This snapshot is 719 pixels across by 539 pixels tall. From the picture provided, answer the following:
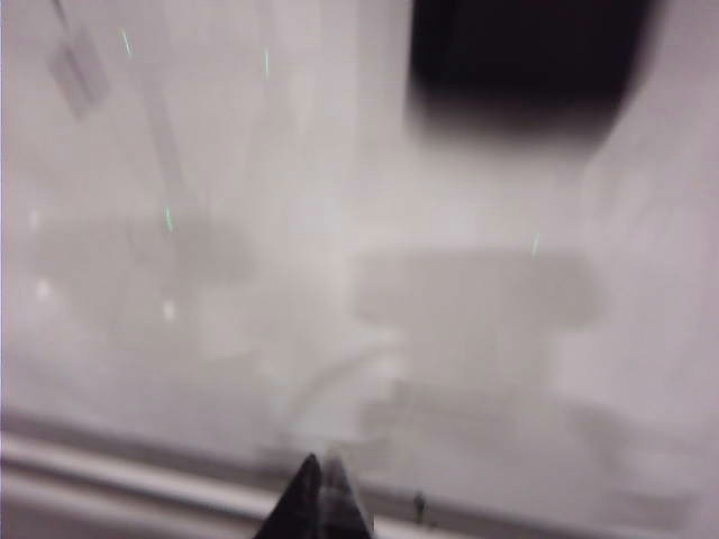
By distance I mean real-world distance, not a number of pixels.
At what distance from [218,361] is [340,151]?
11.3cm

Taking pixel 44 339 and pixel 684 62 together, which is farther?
pixel 44 339

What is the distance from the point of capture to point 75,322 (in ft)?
0.758

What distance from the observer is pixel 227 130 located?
167 millimetres

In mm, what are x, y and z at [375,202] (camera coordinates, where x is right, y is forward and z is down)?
(3, 167, -21)

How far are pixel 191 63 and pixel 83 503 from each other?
242 millimetres

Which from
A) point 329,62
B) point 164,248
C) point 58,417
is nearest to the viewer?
point 329,62

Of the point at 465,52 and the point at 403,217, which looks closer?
the point at 465,52

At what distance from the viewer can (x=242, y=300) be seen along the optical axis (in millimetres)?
201

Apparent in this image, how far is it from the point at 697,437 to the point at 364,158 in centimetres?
15.3

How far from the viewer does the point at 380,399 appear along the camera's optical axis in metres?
0.210

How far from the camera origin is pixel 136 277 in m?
0.209

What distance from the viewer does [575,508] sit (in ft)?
0.701

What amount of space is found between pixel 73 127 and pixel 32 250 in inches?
2.62

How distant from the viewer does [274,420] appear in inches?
9.14

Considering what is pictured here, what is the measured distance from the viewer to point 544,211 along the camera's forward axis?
6.09 inches

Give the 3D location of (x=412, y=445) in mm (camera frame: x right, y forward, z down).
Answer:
(20, 219, 76)
